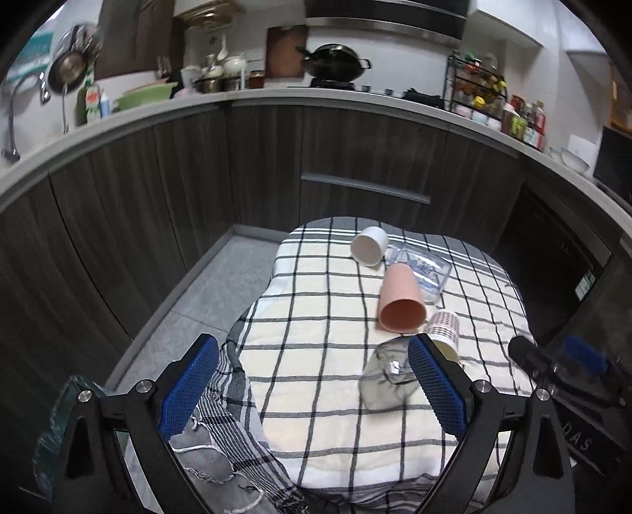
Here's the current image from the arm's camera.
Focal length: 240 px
Q1. How far off is the surface at (272, 238) from whoever took this picture? I need it in m. Roughly is fine.
A1. about 1.4 m

Q2. Is it the tumbler at (385, 375) or the surface at (220, 196) that's farther from the camera?
A2. the surface at (220, 196)

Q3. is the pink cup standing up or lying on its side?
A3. The pink cup is lying on its side.

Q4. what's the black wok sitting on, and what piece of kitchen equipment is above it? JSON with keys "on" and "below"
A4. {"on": "stove", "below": "range hood"}

Q5. For the surface at (231, 242) and the surface at (200, 217), whose distance to the camera is larger?
A5. the surface at (231, 242)

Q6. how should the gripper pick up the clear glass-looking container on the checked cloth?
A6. Gently, with light, even pressure on its sides.

Q7. Give me the direct distance from the tumbler at (385, 375) to the surface at (272, 238). I need it in m. Roughly is fine.
A7. about 1.2 m

